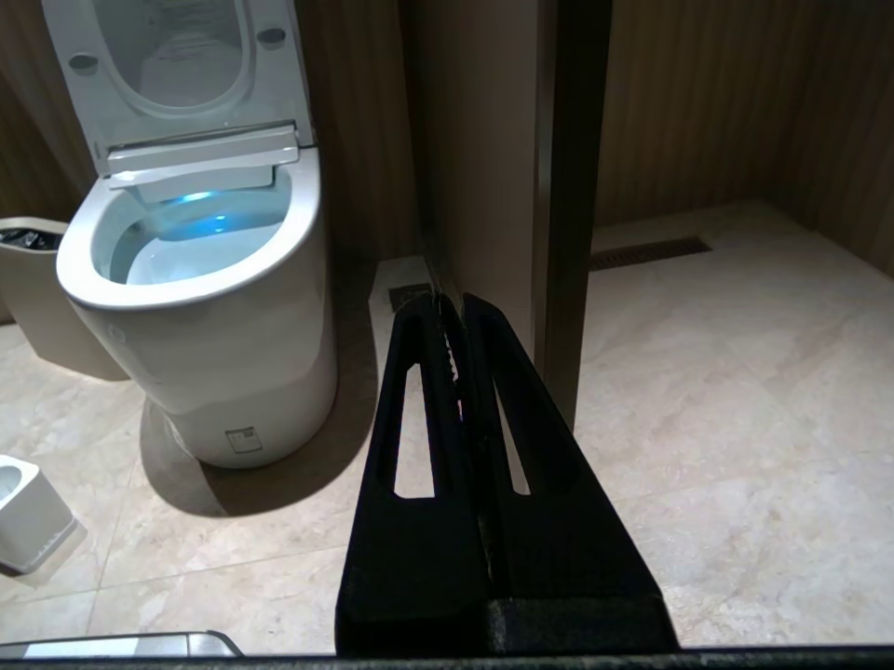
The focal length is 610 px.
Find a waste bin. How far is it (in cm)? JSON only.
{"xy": [39, 314], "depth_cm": 121.0}
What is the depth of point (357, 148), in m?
1.342
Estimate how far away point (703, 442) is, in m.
0.935
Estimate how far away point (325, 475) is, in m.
0.987
